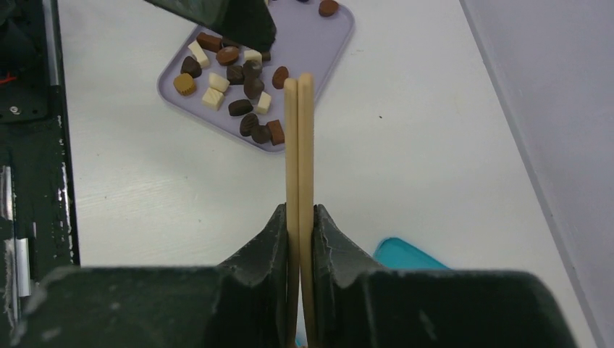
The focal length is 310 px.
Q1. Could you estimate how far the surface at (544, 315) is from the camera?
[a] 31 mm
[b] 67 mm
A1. [a] 31 mm

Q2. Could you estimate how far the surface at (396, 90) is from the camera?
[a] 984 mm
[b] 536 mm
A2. [b] 536 mm

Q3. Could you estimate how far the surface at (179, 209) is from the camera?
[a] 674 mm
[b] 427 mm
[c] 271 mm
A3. [b] 427 mm

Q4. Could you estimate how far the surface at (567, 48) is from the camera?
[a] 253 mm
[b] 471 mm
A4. [b] 471 mm

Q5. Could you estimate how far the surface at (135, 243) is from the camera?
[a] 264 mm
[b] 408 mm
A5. [b] 408 mm

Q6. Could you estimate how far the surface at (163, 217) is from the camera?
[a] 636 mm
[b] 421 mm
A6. [b] 421 mm

